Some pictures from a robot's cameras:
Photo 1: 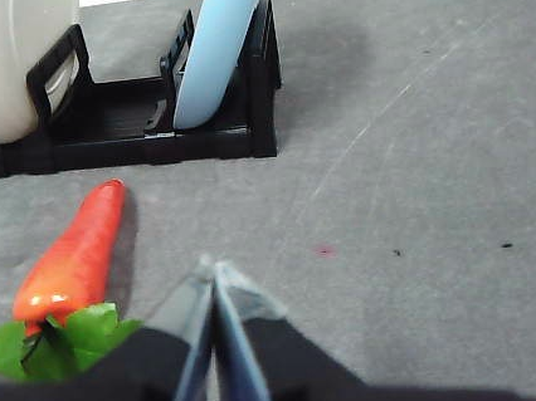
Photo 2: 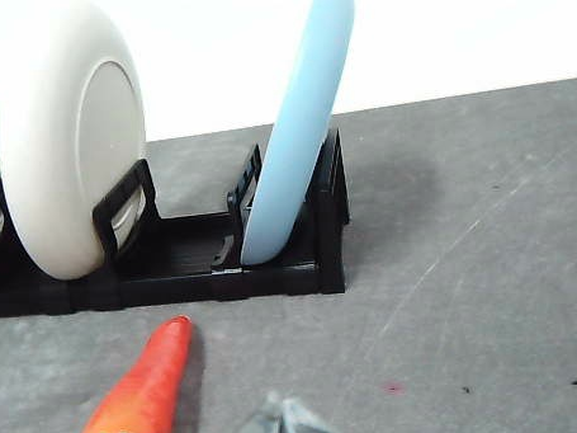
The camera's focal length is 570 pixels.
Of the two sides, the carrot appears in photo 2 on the left.
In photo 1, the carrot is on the left.
